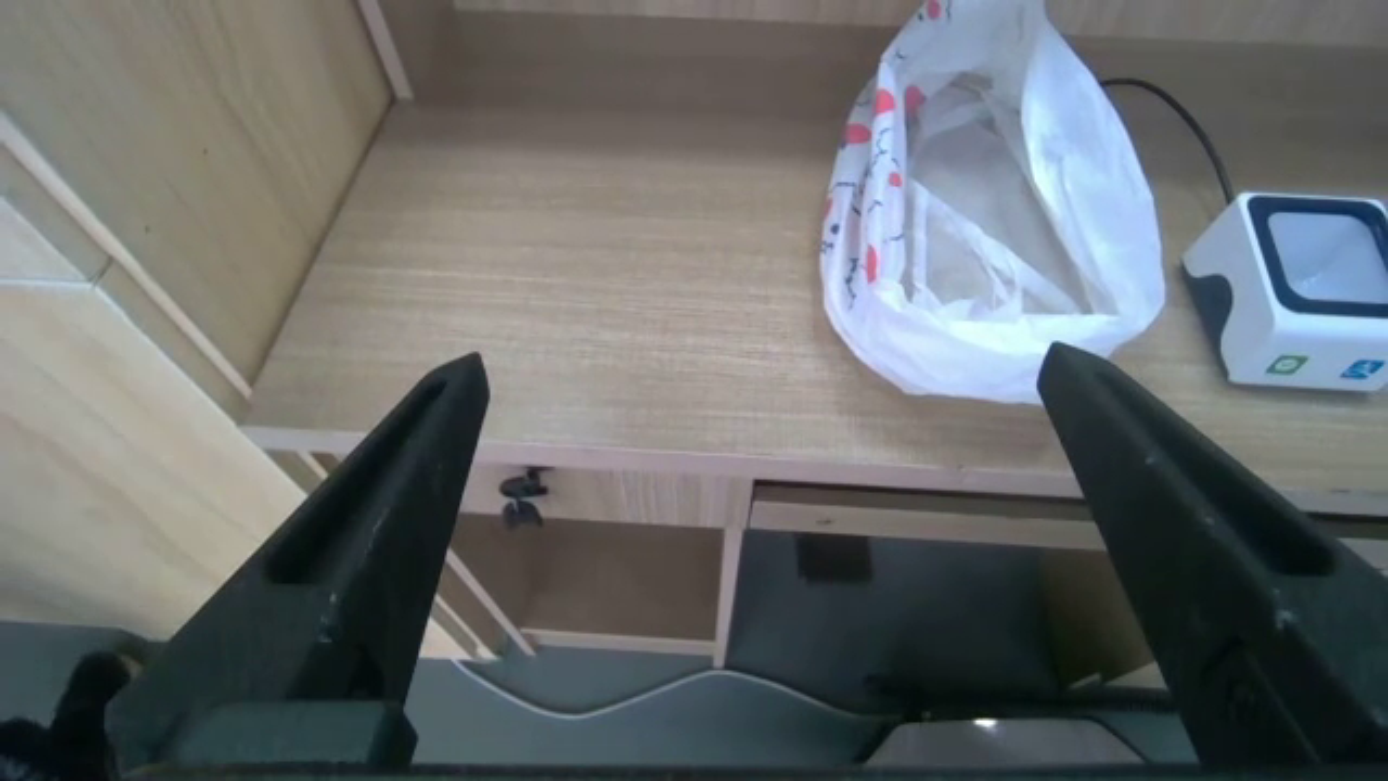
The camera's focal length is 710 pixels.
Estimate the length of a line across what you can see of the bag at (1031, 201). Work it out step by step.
True size ≈ 20.6 cm
Opposite edges: (827, 201), (1152, 201)
Apparent size = 1152 − 827 = 325 px
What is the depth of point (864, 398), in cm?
44.5
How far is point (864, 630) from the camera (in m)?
1.073
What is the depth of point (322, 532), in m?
0.087
